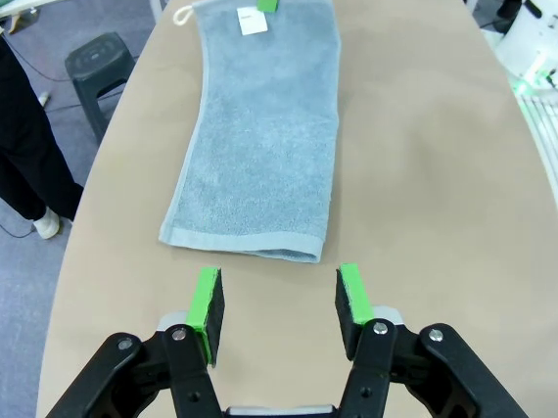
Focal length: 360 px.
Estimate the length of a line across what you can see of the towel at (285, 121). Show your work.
Real span ≈ 17.2 cm
Edge pixels: (199, 111), (335, 128)
Span in the image = √((335 − 199)² + (128 − 111)²) = 137 px
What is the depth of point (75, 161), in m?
1.542
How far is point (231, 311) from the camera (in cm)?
31.7
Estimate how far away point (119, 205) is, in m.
0.377
